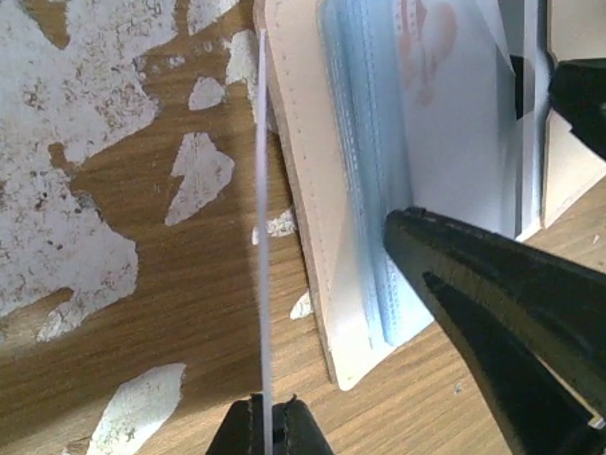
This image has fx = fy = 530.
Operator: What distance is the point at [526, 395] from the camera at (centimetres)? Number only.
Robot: 11.8
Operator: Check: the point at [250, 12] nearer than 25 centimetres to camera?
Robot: yes
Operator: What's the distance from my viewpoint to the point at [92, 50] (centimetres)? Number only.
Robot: 8.2
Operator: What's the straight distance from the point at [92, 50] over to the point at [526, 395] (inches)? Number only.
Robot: 4.4
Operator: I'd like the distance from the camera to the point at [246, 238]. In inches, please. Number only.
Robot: 4.4
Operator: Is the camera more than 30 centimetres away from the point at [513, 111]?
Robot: no
